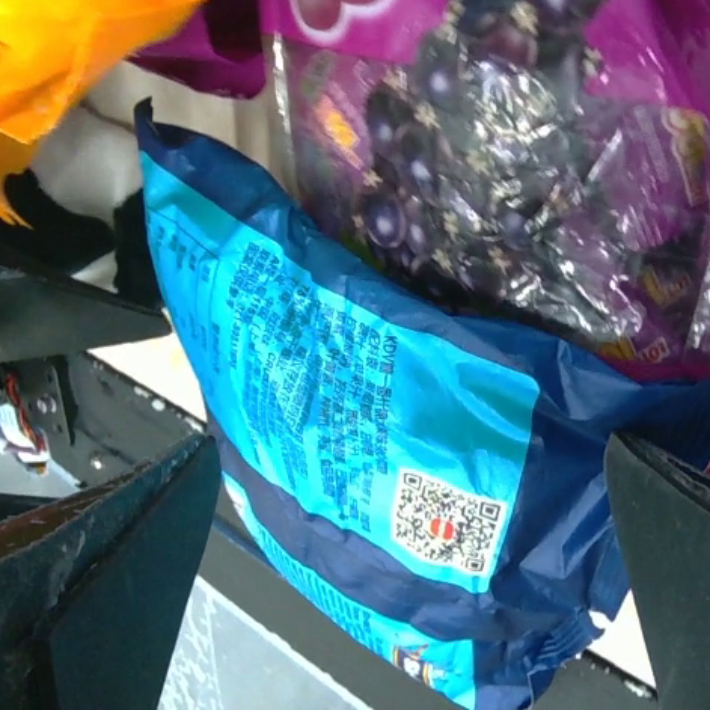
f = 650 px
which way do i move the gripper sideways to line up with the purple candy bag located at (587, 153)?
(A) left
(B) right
B
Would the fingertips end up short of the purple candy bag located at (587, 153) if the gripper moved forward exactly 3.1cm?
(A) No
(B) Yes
A
